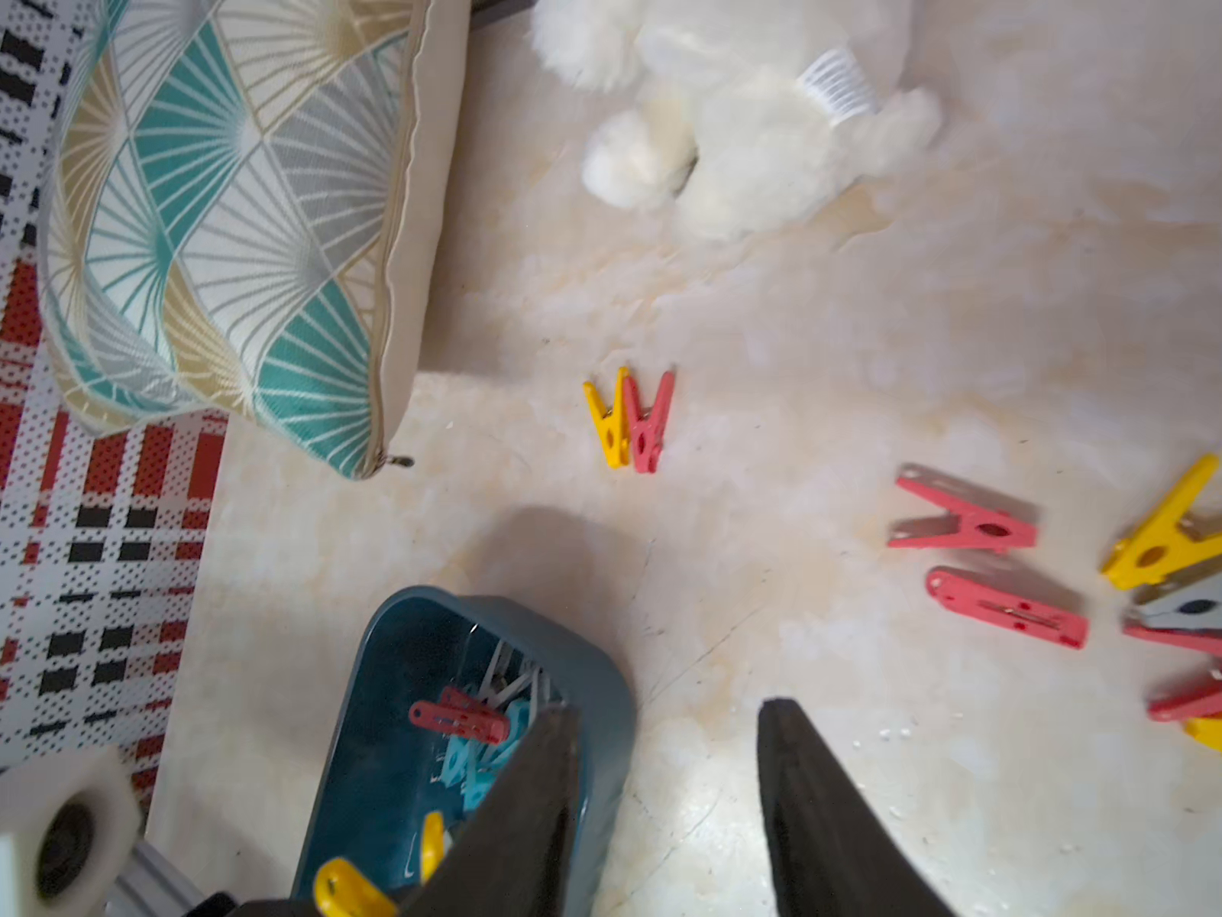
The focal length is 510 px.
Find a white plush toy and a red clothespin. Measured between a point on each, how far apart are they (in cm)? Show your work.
White plush toy: at (756, 125), depth ≈ 21.3 cm
Red clothespin: at (964, 597), depth ≈ 20.6 cm
Difference across the image ≈ 19.8 cm
Depth difference = 21.3 - 20.6 = 0.7 cm
Straight-line distance = √(difference across the image² + depth difference²) = √(19.8² + 0.7²) = 19.8 cm
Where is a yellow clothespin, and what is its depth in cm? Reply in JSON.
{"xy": [1158, 552], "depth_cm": 19.4}
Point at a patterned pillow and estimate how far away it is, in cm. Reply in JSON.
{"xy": [237, 125], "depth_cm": 26.5}
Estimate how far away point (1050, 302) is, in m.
0.23
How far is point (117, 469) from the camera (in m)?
0.49
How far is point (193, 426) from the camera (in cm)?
53.6
